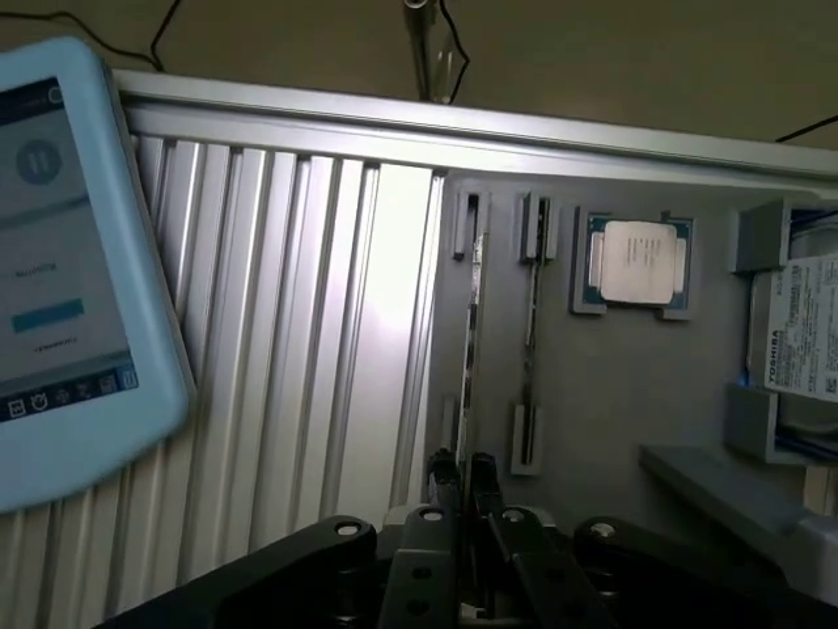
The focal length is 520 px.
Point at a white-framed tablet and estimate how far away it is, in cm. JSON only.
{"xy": [66, 262], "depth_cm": 26.1}
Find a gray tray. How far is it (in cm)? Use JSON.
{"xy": [616, 393], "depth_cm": 27.7}
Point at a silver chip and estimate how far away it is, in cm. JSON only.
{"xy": [638, 262], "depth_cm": 26.4}
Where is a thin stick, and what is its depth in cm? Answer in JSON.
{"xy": [530, 308], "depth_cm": 27.5}
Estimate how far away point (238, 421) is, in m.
0.296
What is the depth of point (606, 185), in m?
0.278
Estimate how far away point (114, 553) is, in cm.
29.8
